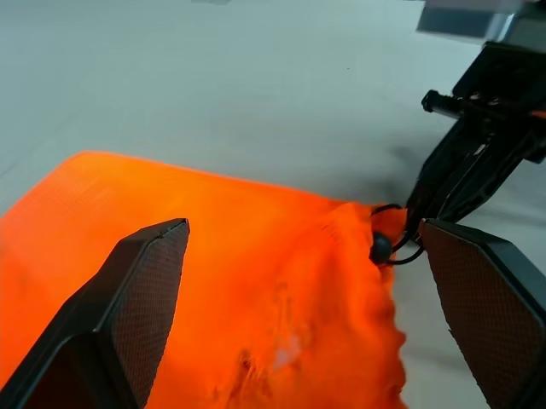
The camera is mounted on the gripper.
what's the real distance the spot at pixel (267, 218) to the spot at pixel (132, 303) 12.1 centimeters
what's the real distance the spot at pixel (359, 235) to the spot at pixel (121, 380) 12.3 centimeters
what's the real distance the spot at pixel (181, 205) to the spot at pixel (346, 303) 10.9 centimeters
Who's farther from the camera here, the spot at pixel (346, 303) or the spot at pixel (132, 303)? the spot at pixel (346, 303)
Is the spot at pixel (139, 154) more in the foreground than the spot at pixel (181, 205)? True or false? false
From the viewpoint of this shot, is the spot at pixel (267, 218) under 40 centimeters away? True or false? true
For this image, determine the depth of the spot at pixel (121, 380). 6.0 centimeters
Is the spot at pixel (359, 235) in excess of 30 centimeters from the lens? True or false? false
